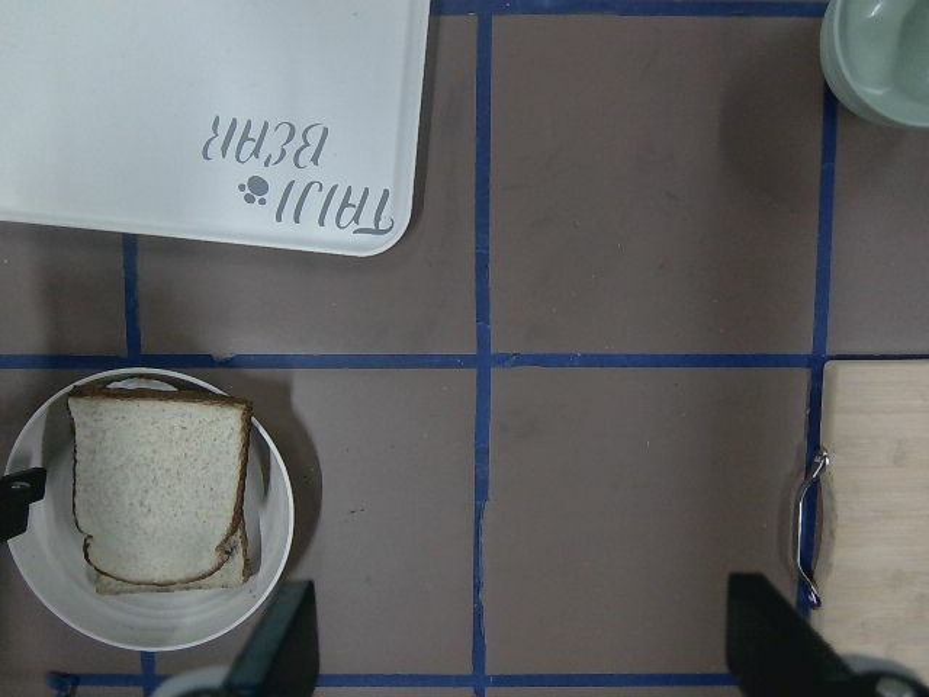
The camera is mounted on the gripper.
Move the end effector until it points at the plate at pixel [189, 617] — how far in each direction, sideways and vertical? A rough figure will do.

22 centimetres to the left, 17 centimetres down.

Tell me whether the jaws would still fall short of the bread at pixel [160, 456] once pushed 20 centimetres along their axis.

Yes.

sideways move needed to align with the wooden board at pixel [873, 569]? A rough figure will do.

28 centimetres to the right.

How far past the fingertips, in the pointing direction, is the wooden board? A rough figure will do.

About 31 centimetres.

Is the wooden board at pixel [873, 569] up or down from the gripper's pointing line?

Down.

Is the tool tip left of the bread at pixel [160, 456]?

No.

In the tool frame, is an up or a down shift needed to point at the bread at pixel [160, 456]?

Down.

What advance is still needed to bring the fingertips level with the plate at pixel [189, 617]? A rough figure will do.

About 31 centimetres.

